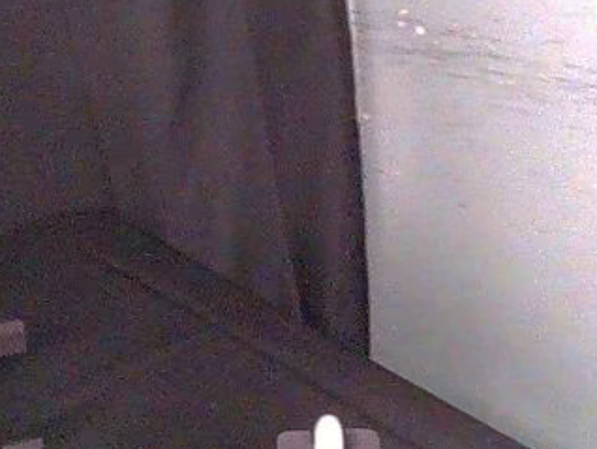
Relative to the point at (160, 371), the point at (430, 164) is further back by 27.8cm.
The depth at the point at (430, 386) is 98.3cm.
The camera sees the point at (76, 418) at a depth of 53.2cm.
The point at (162, 147) sits 87.1cm from the camera.
The point at (451, 30) sits 76.5cm from the camera.
From the look of it, the point at (505, 340) is 86.1cm from the camera.
In the real scene, the point at (451, 30) and the point at (76, 418) are separated by 52.1cm, point to point.
